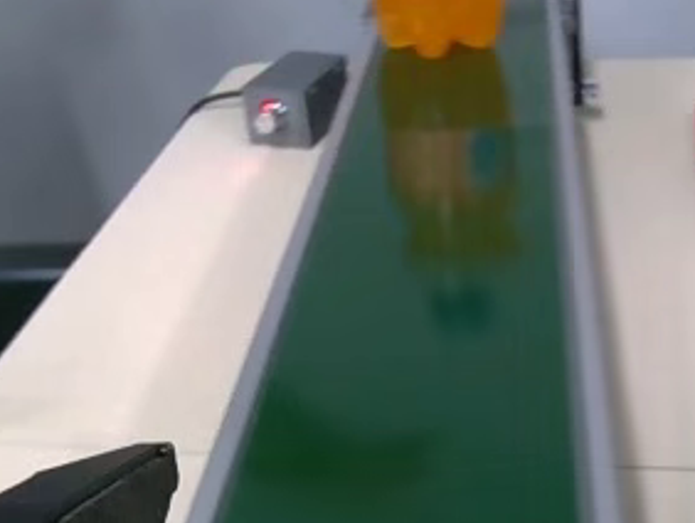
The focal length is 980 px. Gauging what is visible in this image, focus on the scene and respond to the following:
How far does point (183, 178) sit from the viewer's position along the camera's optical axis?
1.888ft

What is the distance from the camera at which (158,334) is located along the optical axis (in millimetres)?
433

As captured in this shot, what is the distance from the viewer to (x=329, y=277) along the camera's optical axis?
316 millimetres

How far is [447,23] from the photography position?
0.479 meters

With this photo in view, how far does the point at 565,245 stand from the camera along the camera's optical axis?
32.0 centimetres

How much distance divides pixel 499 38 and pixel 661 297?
0.164m

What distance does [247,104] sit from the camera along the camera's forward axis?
0.584m

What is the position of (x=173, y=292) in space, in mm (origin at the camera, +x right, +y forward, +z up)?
(-80, 462, -15)

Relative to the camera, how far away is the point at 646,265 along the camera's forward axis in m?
0.412

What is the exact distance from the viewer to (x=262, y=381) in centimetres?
26.0

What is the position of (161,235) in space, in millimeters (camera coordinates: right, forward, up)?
(-95, 519, 12)

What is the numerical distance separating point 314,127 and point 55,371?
22.0cm

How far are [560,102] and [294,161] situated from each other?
0.190 m

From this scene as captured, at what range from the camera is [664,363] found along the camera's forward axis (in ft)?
1.154

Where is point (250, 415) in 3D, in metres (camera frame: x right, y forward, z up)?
(-0.024, 0.246, -0.039)

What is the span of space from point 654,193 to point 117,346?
25.7 centimetres
